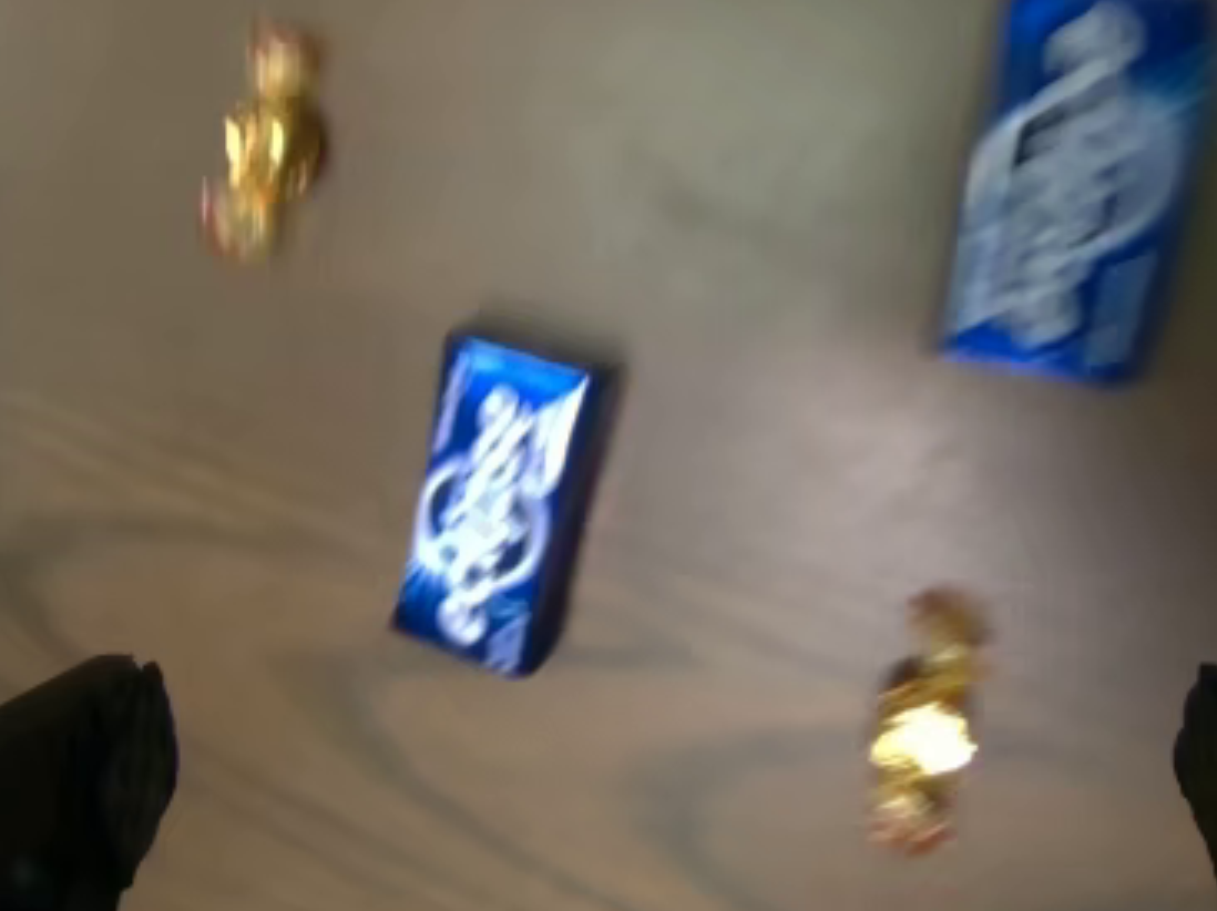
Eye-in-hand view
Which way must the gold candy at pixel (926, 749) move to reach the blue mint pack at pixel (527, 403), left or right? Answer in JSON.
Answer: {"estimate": "left"}
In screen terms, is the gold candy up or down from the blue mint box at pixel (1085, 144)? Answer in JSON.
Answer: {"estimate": "down"}
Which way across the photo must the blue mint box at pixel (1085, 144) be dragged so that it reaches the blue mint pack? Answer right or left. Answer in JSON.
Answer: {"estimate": "left"}
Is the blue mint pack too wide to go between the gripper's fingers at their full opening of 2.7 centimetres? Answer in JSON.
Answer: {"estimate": true}
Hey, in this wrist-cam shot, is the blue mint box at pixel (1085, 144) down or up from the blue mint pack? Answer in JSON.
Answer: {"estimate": "up"}
